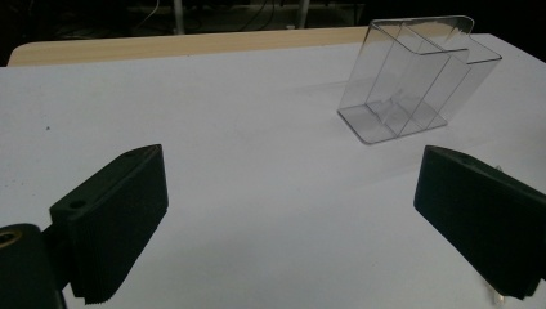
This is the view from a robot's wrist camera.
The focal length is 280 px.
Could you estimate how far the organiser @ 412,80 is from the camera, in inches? about 9.1 in
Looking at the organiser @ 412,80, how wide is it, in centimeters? about 15.9 cm
